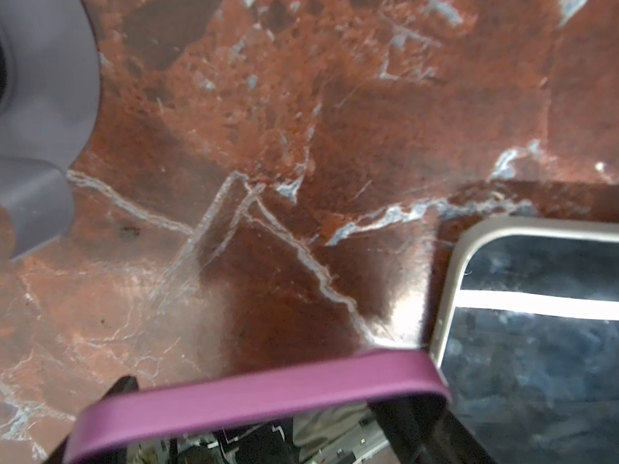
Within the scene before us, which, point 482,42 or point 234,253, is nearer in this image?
point 482,42

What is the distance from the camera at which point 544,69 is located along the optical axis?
8.2 centimetres

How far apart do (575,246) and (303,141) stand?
2.78 inches

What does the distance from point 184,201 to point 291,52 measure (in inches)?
2.02

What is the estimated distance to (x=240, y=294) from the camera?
4.47 inches

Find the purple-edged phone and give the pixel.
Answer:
(262, 388)

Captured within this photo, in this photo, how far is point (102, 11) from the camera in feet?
0.259

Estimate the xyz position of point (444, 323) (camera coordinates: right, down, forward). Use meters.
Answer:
(0.037, 0.024, 0.103)

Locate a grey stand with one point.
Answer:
(26, 32)

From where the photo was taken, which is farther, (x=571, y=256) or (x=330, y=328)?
(x=330, y=328)

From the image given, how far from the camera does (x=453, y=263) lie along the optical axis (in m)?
0.098

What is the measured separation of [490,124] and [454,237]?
0.098ft

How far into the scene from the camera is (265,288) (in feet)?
0.367

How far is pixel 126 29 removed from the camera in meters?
0.081

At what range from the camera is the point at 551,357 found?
0.106 m

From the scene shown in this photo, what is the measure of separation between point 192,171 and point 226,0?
0.043 meters

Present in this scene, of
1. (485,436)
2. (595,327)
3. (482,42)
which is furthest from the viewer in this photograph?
(485,436)

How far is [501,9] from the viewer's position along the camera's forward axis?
77mm

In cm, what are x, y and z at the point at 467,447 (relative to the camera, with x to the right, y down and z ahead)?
(3.0, 3.9, 7.4)
